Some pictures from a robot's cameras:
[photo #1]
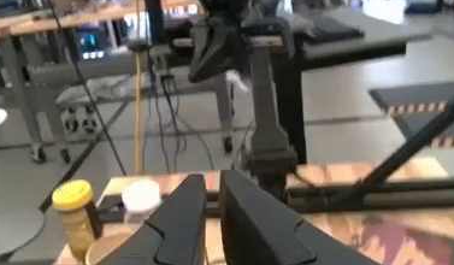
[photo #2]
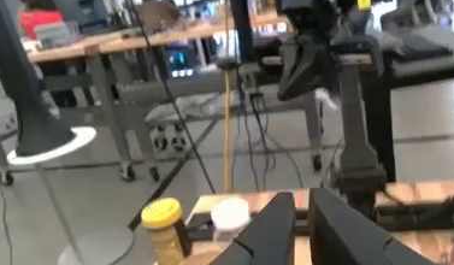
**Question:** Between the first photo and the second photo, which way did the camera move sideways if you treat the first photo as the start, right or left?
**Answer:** left

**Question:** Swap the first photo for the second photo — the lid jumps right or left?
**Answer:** right

